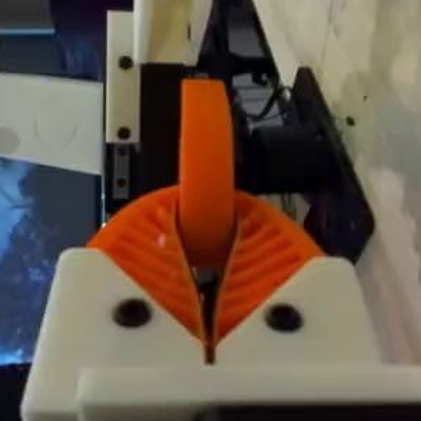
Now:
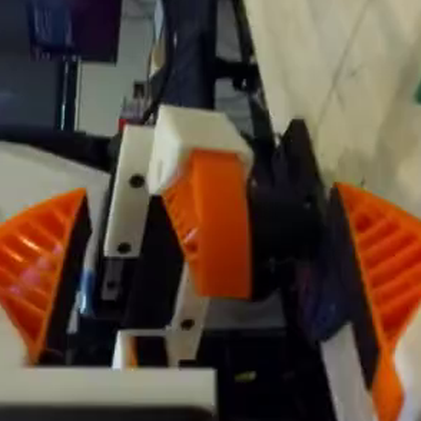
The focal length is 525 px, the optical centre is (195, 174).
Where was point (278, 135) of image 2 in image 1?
[288, 88]
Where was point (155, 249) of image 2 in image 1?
[156, 141]
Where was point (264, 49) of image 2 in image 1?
[268, 19]
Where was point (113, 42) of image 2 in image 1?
hidden
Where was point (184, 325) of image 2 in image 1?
hidden
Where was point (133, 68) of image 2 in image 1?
hidden
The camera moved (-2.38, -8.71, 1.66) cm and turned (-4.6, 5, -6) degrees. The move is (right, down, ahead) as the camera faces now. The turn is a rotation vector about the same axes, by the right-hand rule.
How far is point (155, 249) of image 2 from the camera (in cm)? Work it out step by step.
Same point in image 1: (156, 141)
Lens distortion: small
Corrected for the turn = (156, 141) rotated by (4.6, -5, 6) degrees = (115, 91)
Disparity in y = 91 - 249 = -158 px
Pixels from centre = 91 - 174 = -83 px
Depth = (focal length × move down - pixels from centre × move ahead) / disparity = (525 × (-8.71) - (-83) × 1.66) / (-158) = (-4572.75 - (-137.78)) / (-158) = -4434.97 / (-158) = 28.1 cm
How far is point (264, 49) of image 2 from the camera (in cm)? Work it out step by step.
Same point in image 1: (268, 19)
Lens distortion: small
Corrected for the turn = (268, 19) rotated by (4.6, -5, 6) degrees = (241, -20)
Disparity in y = -20 - 49 = -69 px
Pixels from centre = -20 - 174 = -194 px
Depth = (focal length × move down - pixels from centre × move ahead) / disparity = (525 × (-8.71) - (-194) × 1.66) / (-69) = (-4572.75 - (-322.04)) / (-69) = -4250.71 / (-69) = 61.6 cm
